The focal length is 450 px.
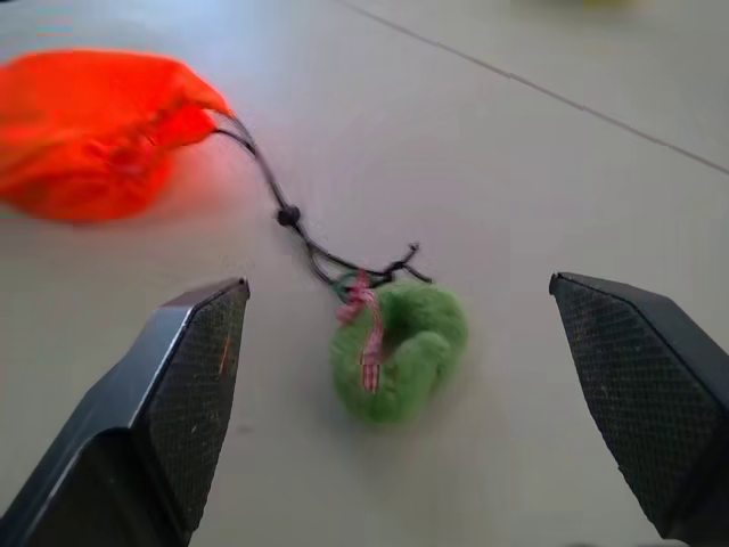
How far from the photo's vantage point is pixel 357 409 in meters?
0.17

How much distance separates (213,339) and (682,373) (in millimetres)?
74

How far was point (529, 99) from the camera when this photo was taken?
0.35 m

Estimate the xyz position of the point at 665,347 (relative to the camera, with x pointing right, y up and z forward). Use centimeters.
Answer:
(4.5, -1.1, 6.7)

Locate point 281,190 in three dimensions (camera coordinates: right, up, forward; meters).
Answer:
(-0.049, 0.051, 0.281)

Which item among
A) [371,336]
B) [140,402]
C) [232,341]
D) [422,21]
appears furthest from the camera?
[422,21]

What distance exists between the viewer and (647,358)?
7.0 cm

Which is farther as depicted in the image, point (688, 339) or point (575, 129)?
point (575, 129)

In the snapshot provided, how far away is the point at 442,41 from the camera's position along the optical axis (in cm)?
41.0

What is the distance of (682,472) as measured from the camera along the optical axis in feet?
0.21

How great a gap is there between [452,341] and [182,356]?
0.13m

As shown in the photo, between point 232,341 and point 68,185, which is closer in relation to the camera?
point 232,341

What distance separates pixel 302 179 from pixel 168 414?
0.781 feet

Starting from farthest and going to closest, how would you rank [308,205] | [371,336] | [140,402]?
[308,205] → [371,336] → [140,402]

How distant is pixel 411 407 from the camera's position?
168 millimetres

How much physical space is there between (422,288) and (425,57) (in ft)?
0.92

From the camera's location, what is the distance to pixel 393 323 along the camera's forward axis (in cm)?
19.8

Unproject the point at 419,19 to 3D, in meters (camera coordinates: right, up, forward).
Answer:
(0.057, 0.247, 0.438)

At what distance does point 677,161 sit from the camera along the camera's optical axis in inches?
12.09

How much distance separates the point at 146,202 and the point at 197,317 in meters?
0.21

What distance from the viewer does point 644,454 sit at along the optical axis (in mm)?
71

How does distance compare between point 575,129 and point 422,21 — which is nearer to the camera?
point 575,129
